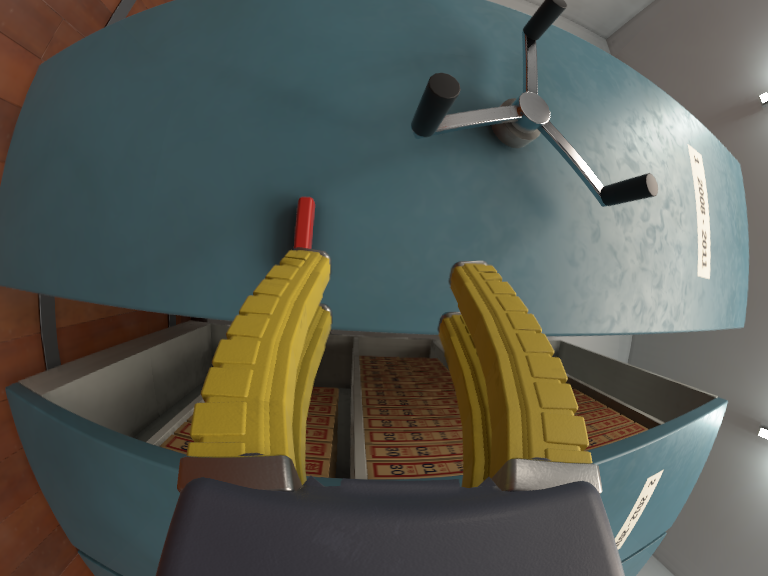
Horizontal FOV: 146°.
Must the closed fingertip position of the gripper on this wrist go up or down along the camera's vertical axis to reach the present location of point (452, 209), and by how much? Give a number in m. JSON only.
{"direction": "up", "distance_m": 0.095}

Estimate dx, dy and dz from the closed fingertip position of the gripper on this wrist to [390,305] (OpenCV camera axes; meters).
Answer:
(0.005, 0.014, 0.184)

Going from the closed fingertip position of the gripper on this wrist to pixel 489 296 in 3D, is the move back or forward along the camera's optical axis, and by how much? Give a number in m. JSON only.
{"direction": "back", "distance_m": 0.033}

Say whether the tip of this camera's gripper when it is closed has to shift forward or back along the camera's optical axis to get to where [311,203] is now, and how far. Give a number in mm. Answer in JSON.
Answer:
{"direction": "forward", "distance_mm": 146}

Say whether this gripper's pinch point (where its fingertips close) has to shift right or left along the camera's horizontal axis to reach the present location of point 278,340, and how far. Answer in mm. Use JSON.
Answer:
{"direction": "left", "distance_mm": 33}

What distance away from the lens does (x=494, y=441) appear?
0.233ft

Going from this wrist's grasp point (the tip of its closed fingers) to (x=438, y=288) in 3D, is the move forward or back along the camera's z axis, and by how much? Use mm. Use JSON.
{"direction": "forward", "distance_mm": 188}

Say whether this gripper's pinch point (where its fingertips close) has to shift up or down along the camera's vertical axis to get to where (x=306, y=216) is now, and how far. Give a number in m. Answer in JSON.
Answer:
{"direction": "up", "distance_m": 0.077}

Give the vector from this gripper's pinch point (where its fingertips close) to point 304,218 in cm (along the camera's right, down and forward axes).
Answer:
(-8.2, -7.5, 14.5)

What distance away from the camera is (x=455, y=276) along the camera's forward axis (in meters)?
0.13

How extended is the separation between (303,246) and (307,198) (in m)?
0.05

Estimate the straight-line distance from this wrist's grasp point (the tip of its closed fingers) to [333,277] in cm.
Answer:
18.6

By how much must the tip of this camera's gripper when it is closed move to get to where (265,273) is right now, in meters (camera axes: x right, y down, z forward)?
(-0.133, -0.021, 0.169)

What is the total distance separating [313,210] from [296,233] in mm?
31

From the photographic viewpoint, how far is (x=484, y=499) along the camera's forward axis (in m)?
0.05

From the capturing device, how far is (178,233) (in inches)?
11.85

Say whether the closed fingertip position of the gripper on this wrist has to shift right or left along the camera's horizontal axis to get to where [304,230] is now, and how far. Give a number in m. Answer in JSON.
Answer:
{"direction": "left", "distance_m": 0.082}

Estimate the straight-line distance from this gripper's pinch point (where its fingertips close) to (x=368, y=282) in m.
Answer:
0.18

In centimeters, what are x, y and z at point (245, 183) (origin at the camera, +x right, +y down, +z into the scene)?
(-15.8, -11.9, 30.6)

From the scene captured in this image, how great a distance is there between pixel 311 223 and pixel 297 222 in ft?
0.05
